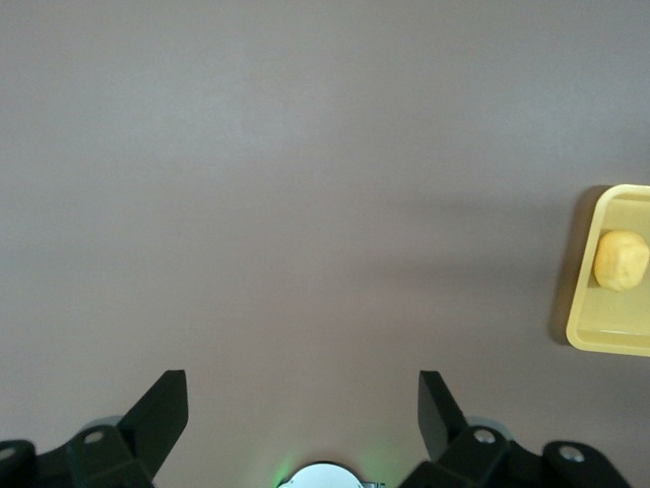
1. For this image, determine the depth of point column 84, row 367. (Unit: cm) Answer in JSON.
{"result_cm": 71.2}
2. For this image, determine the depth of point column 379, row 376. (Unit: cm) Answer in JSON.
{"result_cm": 67.2}
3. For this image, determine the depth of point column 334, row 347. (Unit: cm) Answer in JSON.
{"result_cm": 66.6}
